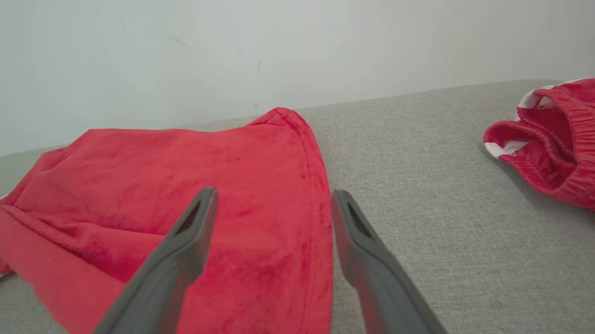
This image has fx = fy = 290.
Point (347, 3) is at a depth of 58 centimeters.
The camera depth at point (574, 325) is 16 centimeters.
The camera sees point (278, 216) at a depth of 23 centimeters.
Comparing point (319, 200) with point (240, 152), the object at greater depth is point (240, 152).
Point (551, 256) is at a depth of 19 centimeters.
The distance from point (551, 256) to point (55, 77) is 94 centimeters.
The camera sees point (55, 77) at a depth of 67 centimeters.
